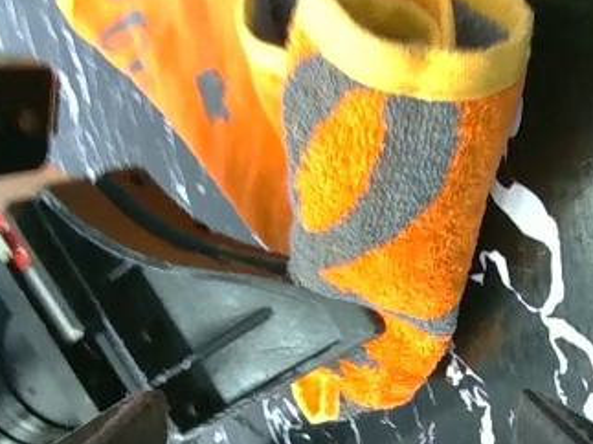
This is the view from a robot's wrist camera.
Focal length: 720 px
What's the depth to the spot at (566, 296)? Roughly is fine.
That's 0.18 meters.
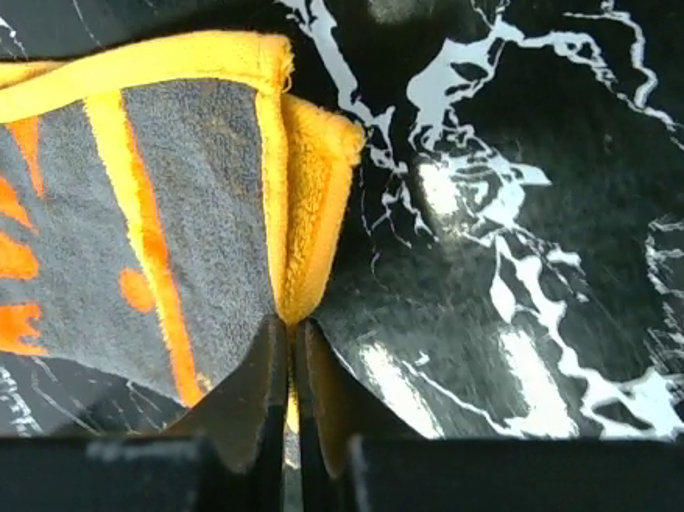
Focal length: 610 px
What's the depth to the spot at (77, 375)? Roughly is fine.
That's 0.30 meters.
